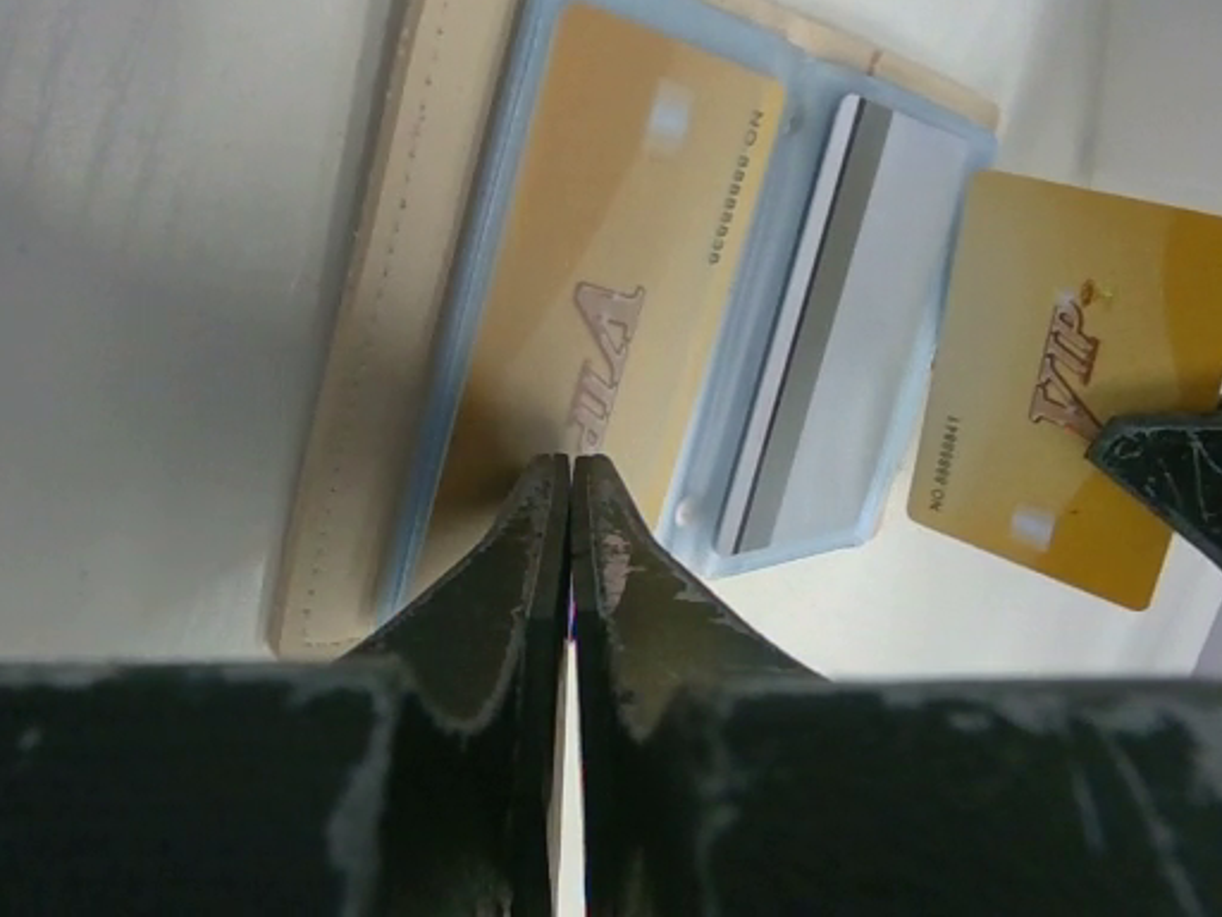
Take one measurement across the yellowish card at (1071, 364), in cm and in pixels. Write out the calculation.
Actual span ≈ 8.1 cm
Edge pixels: (1010, 559), (1123, 200)
Span in the image = √((1123 - 1010)² + (559 - 200)²) = 376 px
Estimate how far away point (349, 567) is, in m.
0.136
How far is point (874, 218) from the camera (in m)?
0.193
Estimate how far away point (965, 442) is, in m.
0.225
